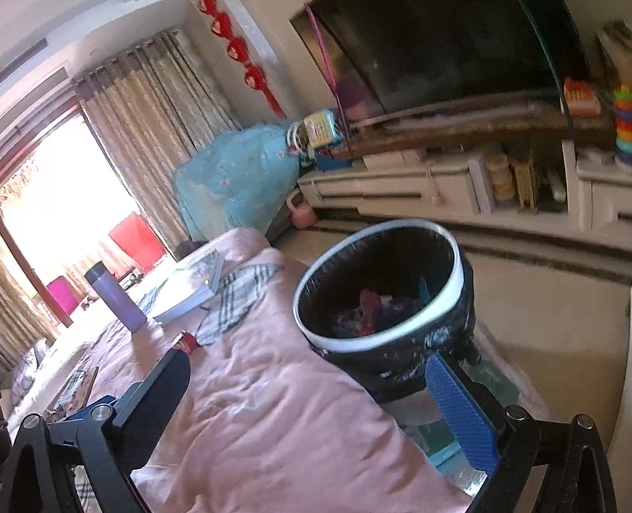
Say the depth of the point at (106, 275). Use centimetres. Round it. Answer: 56 centimetres
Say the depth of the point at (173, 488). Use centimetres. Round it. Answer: 20 centimetres
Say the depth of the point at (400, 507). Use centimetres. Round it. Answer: 13 centimetres
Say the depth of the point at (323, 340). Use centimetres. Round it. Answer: 27 centimetres
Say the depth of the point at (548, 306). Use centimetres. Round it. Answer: 63 centimetres
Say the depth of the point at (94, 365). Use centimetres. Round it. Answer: 57 centimetres
